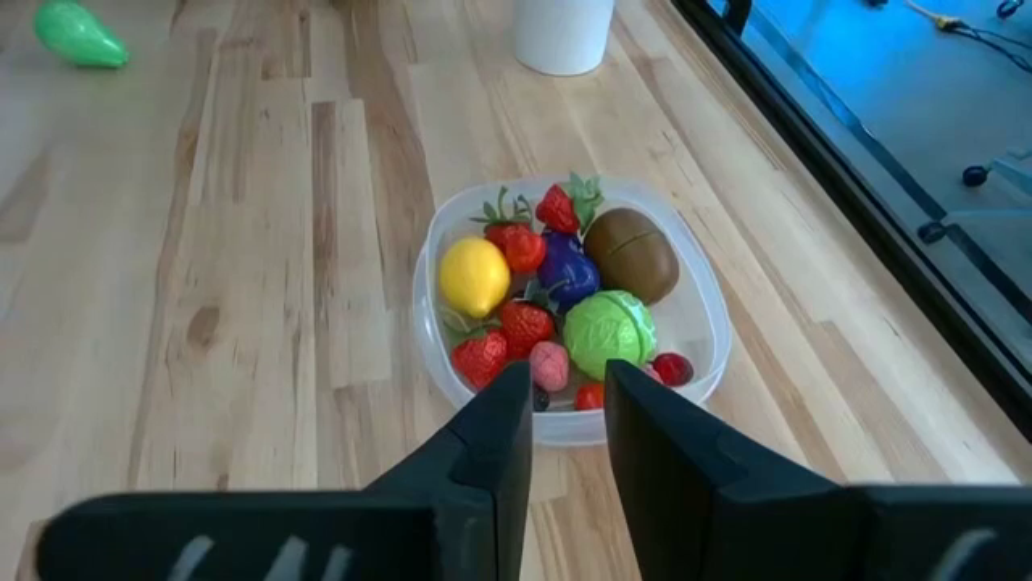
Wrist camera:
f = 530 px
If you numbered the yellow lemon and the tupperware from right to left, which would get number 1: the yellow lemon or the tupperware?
The tupperware.
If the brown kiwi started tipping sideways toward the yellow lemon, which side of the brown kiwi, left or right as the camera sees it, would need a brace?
Left.
